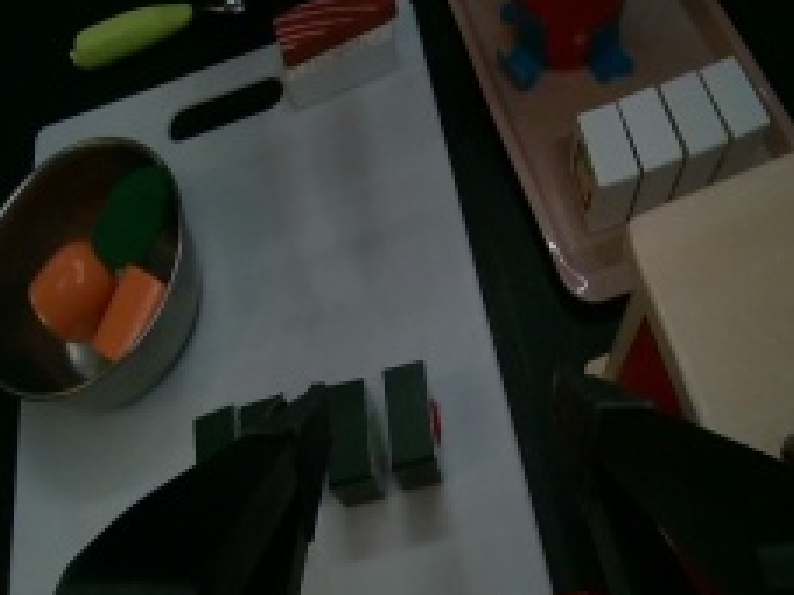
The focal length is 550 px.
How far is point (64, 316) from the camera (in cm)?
30.0
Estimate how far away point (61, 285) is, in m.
0.298
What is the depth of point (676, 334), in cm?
16.3
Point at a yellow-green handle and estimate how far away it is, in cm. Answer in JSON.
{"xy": [120, 36], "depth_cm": 40.8}
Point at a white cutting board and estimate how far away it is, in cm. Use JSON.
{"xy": [334, 243], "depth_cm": 33.8}
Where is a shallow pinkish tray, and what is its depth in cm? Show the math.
Location: (673, 22)
Edge pixels: (506, 146), (724, 14)
Apparent size = sqrt((724 - 506)**2 + (146 - 14)**2) = 255 px
Real size ~ 15.1 cm
Distance = focal length * real size / apparent size = 550 * 15.1 / 255 = 32.6 cm
